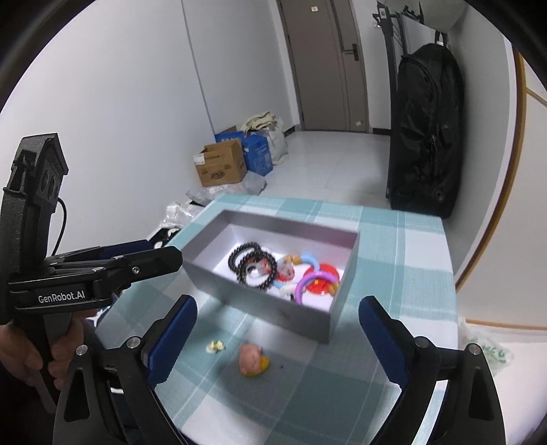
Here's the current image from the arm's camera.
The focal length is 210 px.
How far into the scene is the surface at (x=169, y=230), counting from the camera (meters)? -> ~1.053m
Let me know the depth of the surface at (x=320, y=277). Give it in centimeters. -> ~21.5cm
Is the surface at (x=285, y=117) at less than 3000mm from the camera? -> Yes
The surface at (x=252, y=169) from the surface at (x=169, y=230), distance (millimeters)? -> ~664mm
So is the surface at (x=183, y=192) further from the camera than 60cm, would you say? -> Yes
